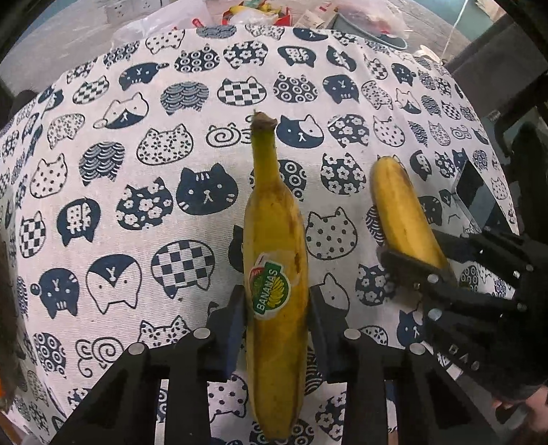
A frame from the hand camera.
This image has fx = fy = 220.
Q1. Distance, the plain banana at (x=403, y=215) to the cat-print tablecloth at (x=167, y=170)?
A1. Around 165 mm.

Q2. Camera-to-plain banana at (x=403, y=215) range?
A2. Depth: 137 mm.

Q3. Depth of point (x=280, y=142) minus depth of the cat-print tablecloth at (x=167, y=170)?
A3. It's 26 mm farther away.

